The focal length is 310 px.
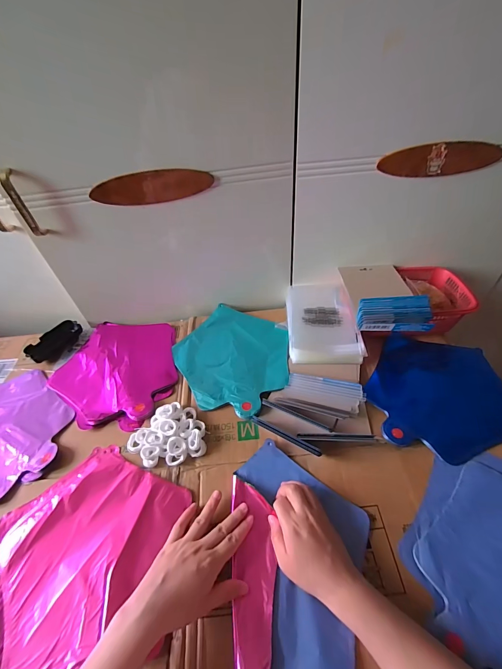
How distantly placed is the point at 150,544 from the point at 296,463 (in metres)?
0.219

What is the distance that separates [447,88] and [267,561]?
77.5 cm

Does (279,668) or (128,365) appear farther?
(128,365)

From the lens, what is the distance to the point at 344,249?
66.9cm

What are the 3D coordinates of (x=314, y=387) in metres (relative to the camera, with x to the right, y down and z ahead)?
(0.105, 0.088, 0.509)

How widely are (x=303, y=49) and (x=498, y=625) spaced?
88.8 centimetres

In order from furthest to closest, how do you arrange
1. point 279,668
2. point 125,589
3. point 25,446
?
point 25,446 → point 125,589 → point 279,668

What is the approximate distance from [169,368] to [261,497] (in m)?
0.288

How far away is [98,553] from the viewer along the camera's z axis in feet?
1.267

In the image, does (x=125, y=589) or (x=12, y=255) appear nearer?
(x=125, y=589)

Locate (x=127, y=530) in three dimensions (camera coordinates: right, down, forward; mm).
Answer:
(-161, 256, 399)

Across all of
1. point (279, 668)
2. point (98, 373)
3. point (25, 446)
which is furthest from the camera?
point (98, 373)

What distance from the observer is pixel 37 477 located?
46.0 centimetres

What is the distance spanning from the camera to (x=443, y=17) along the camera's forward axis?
0.470m

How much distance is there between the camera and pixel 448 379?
1.784 feet

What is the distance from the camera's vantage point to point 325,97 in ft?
2.004

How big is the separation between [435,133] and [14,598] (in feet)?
3.108

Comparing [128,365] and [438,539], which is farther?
[128,365]

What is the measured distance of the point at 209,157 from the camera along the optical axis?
0.722 metres

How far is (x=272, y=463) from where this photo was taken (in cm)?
44.4

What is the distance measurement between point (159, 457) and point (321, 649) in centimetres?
29.5

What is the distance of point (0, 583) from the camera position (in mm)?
375

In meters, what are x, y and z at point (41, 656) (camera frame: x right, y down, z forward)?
(-0.223, 0.344, 0.326)
